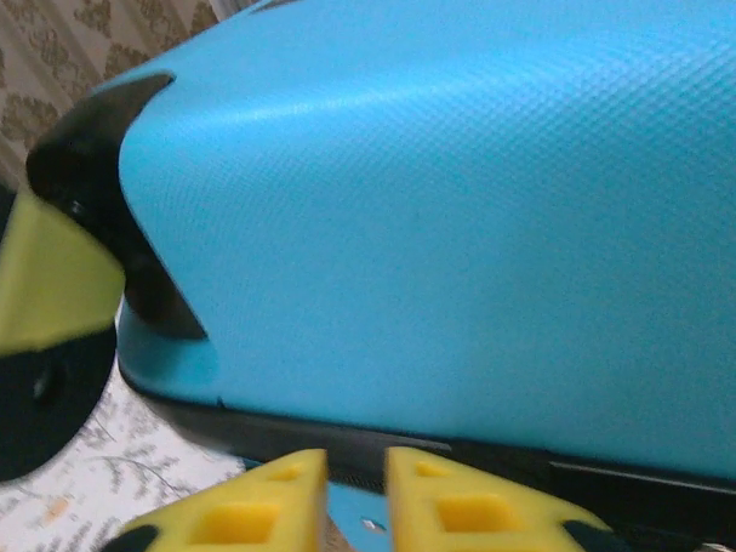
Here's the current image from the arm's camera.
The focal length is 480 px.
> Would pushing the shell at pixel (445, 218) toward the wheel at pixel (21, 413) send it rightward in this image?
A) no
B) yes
A
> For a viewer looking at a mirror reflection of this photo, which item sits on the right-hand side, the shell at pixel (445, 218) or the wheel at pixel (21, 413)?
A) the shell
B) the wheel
B
